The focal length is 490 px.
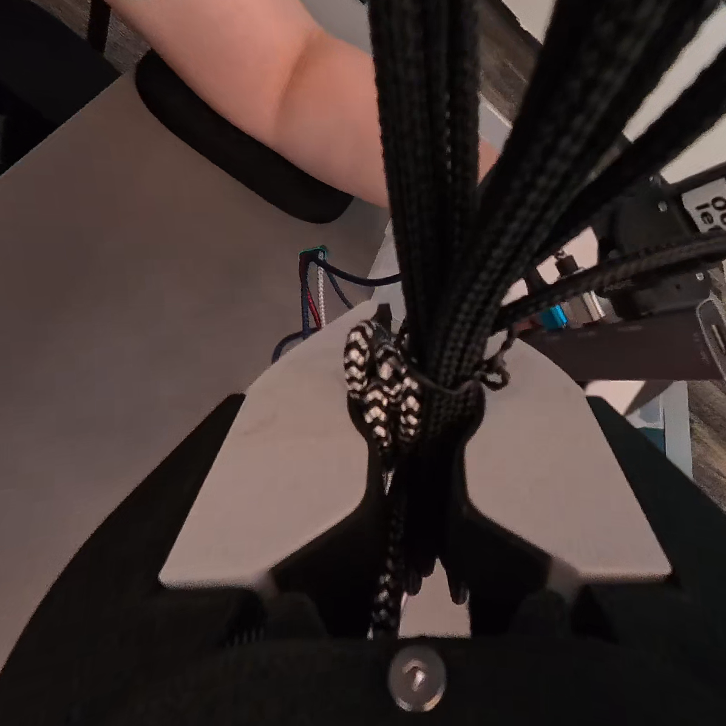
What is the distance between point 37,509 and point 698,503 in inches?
12.05

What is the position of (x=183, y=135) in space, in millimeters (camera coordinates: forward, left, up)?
(383, 134, 174)

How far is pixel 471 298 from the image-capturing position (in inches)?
2.44

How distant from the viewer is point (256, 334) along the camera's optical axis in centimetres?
36.8

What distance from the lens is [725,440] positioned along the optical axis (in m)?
2.236

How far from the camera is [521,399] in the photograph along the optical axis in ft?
0.300

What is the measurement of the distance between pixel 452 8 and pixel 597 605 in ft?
0.250

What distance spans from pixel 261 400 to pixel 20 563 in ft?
0.801

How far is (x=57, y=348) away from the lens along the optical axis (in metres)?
0.305

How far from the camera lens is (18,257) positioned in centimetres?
31.0

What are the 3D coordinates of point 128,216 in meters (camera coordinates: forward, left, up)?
(0.348, 0.155, 0.101)

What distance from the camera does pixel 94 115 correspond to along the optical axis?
358 millimetres

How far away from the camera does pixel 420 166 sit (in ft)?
0.184

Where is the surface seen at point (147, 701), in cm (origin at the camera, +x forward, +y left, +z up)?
(5.4, 2.1, -3.3)

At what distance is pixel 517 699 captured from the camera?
1.92 inches

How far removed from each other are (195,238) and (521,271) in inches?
13.36
